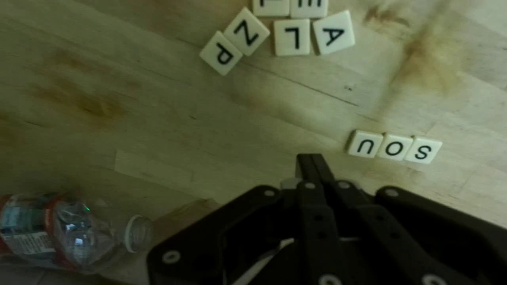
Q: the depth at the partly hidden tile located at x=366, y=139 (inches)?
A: 7.6 in.
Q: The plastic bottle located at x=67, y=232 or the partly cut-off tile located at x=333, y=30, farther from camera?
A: The plastic bottle.
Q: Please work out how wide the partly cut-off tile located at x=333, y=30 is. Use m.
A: 0.019 m.
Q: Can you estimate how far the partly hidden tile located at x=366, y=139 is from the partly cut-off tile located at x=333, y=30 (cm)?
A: 7.7 cm.
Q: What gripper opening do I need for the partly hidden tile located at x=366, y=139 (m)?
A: 0.020 m.
